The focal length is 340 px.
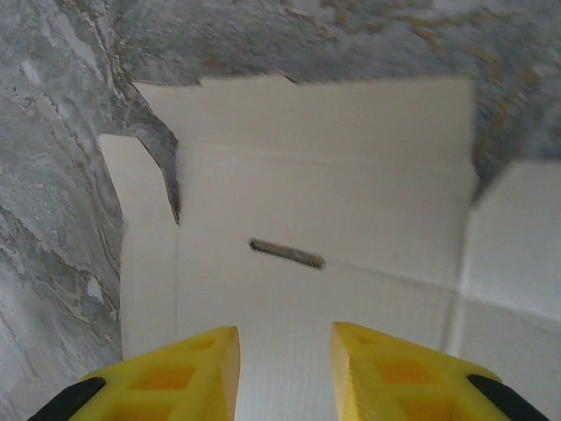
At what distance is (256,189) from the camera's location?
0.161m

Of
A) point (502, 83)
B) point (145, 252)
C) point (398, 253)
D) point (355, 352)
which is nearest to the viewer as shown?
point (355, 352)

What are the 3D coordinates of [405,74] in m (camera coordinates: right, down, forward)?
(0.043, -0.048, 0.119)

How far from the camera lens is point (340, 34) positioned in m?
0.130

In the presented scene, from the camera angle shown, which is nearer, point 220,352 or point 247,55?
point 220,352

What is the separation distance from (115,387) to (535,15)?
0.141 meters

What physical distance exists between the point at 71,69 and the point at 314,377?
25.2 cm

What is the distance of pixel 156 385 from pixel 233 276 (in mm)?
104

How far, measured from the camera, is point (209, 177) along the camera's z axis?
17.6 centimetres

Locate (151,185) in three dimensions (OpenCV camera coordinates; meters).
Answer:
(-0.077, -0.015, 0.202)

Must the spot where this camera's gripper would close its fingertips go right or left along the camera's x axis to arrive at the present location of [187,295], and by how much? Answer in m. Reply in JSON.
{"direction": "left", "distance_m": 0.055}

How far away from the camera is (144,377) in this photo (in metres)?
0.068

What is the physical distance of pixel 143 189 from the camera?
207 mm

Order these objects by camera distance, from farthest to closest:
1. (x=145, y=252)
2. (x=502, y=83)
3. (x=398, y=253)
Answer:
(x=145, y=252) > (x=398, y=253) > (x=502, y=83)

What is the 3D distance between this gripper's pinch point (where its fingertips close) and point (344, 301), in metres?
0.055

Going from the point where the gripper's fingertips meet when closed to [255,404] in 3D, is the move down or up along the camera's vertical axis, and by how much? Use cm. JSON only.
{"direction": "down", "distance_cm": 6.5}

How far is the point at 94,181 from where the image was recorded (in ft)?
0.776

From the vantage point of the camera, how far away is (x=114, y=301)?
240 mm

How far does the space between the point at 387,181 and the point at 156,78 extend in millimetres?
141

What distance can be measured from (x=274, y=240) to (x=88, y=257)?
6.76 inches

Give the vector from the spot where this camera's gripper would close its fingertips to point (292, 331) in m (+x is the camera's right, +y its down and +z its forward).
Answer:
(0.004, 0.020, 0.065)

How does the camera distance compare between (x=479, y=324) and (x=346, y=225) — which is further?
(x=346, y=225)

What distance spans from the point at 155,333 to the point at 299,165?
149 millimetres

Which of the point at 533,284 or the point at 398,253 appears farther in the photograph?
the point at 398,253

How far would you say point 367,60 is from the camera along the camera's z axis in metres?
0.126

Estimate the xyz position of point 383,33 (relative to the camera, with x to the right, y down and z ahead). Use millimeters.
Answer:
(36, -63, 122)

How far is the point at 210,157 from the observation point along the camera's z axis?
17.4 cm
